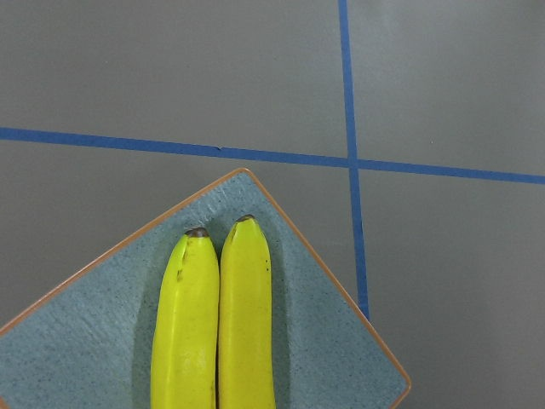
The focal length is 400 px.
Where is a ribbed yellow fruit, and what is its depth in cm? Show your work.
Pixel: (186, 328)
Opposite edges: (156, 317), (217, 319)
Apparent size = sqrt((217 - 156)**2 + (319 - 317)**2) = 61 px
Physical size ~ 3.9 cm
Distance = focal length * physical size / apparent size = 400 * 3.9 / 61 = 25.6 cm
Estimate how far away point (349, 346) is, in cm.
29.9
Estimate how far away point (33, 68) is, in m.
0.334
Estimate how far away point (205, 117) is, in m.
0.367
